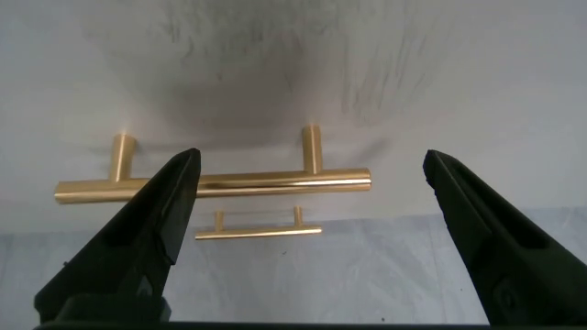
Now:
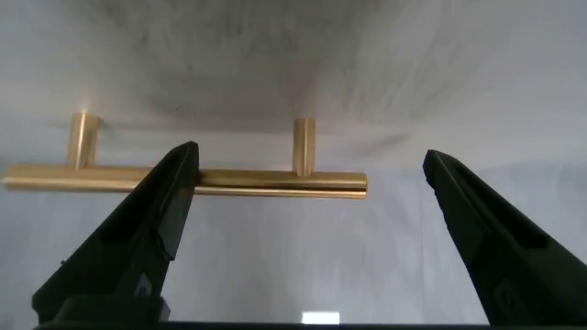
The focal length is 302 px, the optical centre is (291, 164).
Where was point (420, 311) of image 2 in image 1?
out of view
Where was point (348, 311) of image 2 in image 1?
out of view
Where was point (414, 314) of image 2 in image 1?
out of view
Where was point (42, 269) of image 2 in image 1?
out of view
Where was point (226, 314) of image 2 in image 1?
out of view
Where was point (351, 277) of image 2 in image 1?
out of view
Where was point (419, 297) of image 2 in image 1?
out of view
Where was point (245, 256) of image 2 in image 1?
out of view
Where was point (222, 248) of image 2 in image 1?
out of view
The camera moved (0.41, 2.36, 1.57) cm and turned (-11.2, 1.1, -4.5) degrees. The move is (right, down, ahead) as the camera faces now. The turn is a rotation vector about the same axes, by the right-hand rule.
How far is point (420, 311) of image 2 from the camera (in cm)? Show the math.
Match in image 1: out of view, so can't triangulate
Depth by eye ≈ 53.1 cm
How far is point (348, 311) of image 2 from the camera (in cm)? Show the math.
Match in image 1: out of view, so can't triangulate
Depth by eye ≈ 52.6 cm
